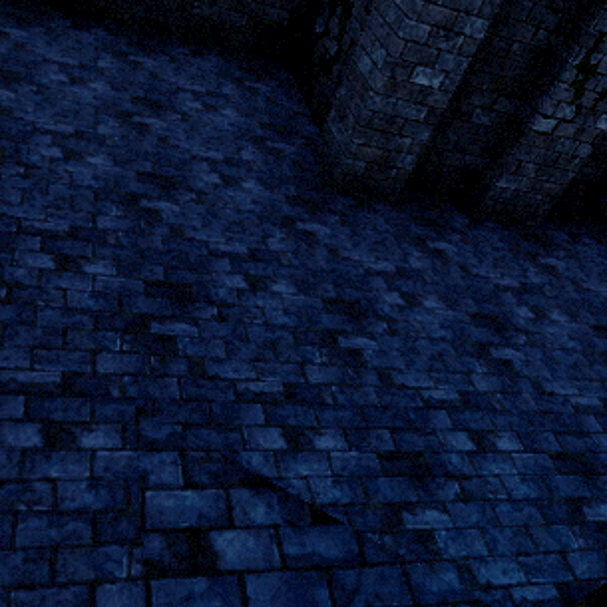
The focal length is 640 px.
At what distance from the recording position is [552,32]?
253 inches

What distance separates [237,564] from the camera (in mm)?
3534

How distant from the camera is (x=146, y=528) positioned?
349cm

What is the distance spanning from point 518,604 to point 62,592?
103 inches

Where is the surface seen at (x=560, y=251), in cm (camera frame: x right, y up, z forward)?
(302, 64, 767)

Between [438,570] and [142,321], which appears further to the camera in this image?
[142,321]

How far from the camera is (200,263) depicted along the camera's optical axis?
17.0ft

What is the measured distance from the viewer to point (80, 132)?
19.6ft

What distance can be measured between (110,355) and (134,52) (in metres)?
4.96

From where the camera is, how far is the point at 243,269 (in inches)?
210

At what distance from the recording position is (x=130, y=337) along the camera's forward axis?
4.37 meters

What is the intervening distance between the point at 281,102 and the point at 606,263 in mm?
4460

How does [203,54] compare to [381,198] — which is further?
[203,54]

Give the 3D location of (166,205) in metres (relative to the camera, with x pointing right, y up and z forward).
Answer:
(-1.23, 0.89, 5.60)

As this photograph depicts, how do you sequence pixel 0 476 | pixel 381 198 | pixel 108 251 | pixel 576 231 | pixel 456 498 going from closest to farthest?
pixel 0 476 → pixel 456 498 → pixel 108 251 → pixel 381 198 → pixel 576 231

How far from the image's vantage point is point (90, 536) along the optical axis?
3.32 meters

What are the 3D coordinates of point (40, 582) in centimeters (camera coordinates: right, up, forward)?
(-127, -133, 309)

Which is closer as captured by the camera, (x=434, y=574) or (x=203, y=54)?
(x=434, y=574)

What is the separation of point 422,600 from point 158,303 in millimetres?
2609

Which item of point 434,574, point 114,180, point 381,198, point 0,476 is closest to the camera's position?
point 0,476

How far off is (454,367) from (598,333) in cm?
210

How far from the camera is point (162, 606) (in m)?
3.22

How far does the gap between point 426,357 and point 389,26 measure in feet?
10.3
